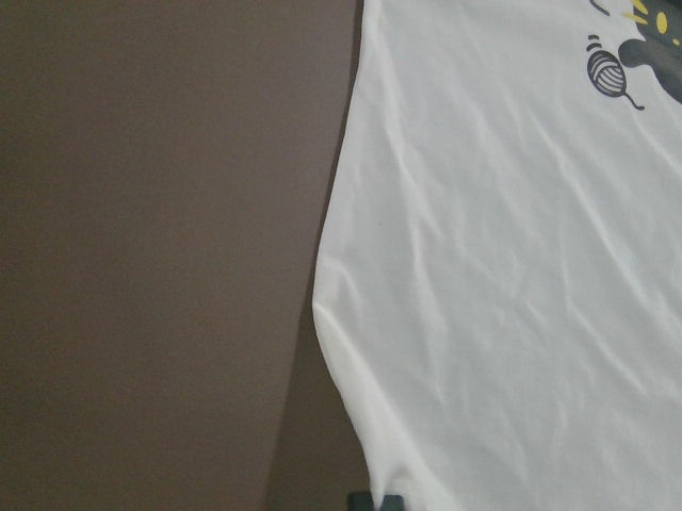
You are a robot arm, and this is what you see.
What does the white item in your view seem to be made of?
It seems to be made of soft, thin fabric.
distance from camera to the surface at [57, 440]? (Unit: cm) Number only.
16.2
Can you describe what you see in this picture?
I see a wrinkled white garment, likely a shirt, with a dark cartoon animal and a ball of yarn printed near the top right, against a plain brown surface, with dark gripper tips at the bottom edge.
